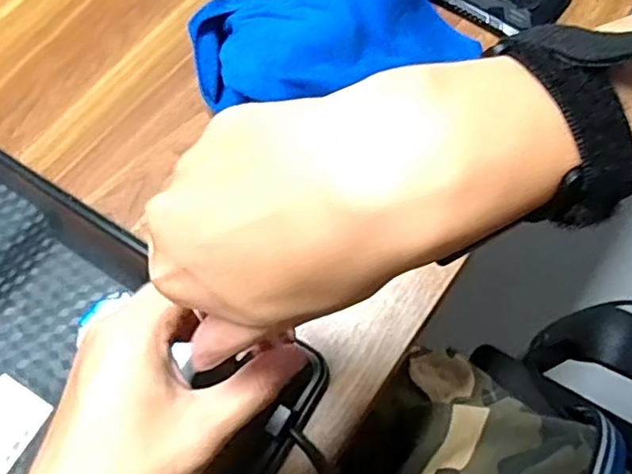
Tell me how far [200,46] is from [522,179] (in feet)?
1.283

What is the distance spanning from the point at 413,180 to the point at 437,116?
0.020 m

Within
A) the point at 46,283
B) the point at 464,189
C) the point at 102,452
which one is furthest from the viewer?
the point at 46,283

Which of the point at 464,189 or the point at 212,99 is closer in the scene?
the point at 464,189

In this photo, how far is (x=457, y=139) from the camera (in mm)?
165

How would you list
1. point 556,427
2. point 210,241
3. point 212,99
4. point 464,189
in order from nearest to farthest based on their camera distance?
point 464,189 < point 210,241 < point 212,99 < point 556,427

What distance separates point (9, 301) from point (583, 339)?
1.413 feet

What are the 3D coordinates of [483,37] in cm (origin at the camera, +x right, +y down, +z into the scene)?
(14.7, -17.5, 51.4)

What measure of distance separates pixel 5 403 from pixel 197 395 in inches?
7.28

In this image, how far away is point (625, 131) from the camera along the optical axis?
17.3 cm

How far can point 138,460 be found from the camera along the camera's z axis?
10.67 inches

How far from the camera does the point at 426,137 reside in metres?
0.166

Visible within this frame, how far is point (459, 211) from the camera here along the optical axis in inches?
6.58

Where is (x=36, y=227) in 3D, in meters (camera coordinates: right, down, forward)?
(-0.188, -0.009, 0.457)

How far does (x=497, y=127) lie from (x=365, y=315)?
0.296 meters

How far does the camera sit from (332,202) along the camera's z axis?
173 millimetres

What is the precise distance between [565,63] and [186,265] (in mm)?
135

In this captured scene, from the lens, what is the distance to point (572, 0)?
20.70 inches

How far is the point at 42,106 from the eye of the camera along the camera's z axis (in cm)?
54.5

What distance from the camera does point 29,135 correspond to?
53.2 cm

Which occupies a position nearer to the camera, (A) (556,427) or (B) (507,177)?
(B) (507,177)

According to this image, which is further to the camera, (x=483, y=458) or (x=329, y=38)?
(x=483, y=458)

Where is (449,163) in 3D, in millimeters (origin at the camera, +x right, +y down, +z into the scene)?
(37, -20, 165)
